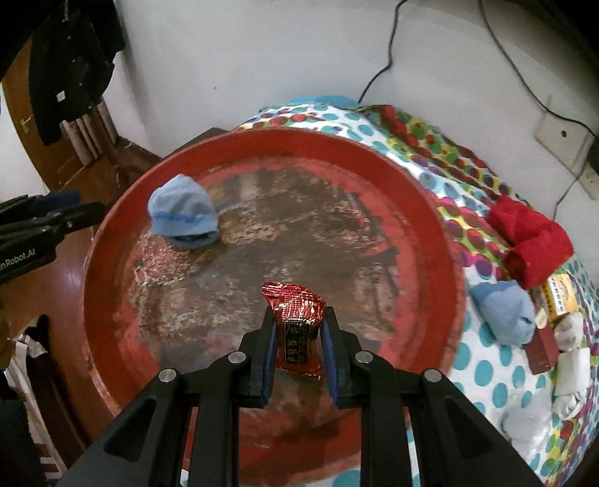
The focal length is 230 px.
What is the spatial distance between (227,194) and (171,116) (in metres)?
0.90

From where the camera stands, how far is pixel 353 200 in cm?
23.1

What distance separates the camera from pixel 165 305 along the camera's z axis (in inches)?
6.62

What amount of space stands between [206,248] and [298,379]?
13.7 cm

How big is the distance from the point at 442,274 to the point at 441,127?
10.96 inches

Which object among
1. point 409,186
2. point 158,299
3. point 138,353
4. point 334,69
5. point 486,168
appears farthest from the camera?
point 334,69

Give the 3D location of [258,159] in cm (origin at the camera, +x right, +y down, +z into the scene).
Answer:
(-5.1, -12.0, 27.1)

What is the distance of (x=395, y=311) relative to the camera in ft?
0.54

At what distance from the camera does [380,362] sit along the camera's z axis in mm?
72

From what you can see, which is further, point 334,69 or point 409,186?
point 334,69

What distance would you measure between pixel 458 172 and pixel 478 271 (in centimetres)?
17.6

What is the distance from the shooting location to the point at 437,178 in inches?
9.61

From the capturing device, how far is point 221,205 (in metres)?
0.23

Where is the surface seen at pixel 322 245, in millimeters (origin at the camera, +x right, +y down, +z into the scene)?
(21, -8, 201)

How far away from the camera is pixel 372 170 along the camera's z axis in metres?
0.23

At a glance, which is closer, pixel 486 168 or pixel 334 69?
pixel 486 168

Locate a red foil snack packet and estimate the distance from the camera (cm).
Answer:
(297, 329), 10.2 cm

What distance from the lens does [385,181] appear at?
8.81 inches
